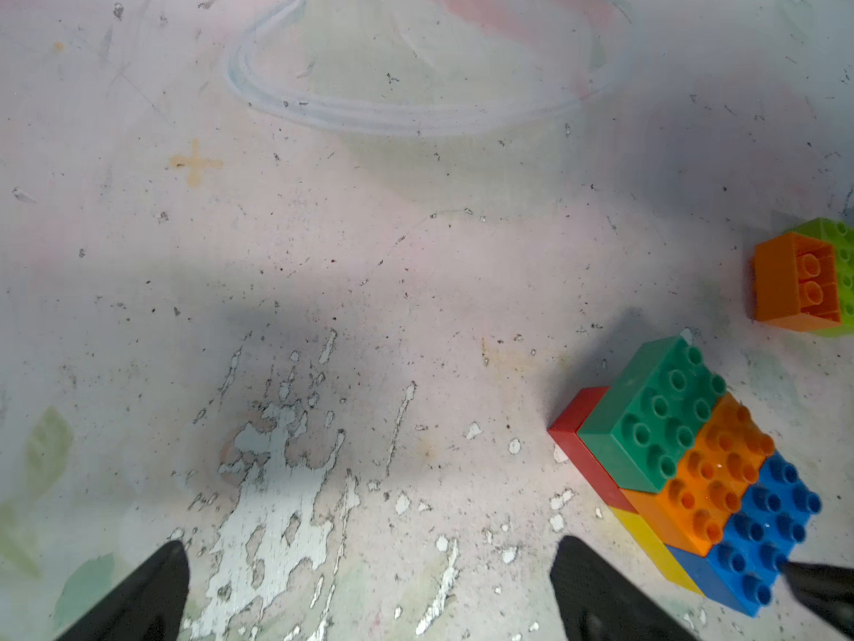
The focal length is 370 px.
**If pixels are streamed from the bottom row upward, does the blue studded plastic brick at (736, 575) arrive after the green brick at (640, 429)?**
no

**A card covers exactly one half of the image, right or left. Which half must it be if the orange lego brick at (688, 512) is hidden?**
right

